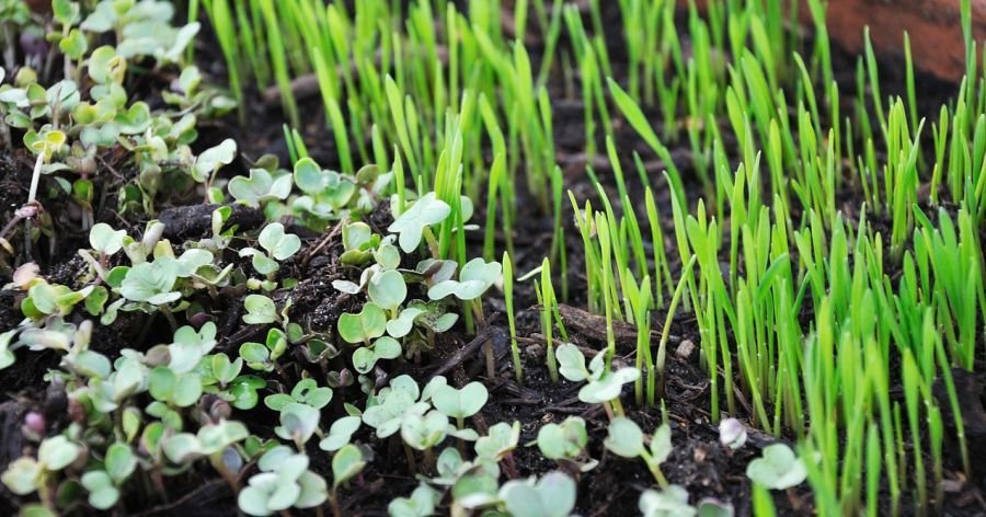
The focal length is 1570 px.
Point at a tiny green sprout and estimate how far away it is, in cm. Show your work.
Position in the image: (594, 376)
Edge pixels: (555, 354), (620, 391)
Apparent size = sqrt((620 - 555)**2 + (391 - 354)**2) = 75 px
Physical size ~ 1.9 cm
Distance from the camera = focal length * physical size / apparent size = 1570 * 1.9 / 75 = 39.8 cm
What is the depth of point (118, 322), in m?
0.425
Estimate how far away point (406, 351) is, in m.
0.432
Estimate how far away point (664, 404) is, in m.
0.418
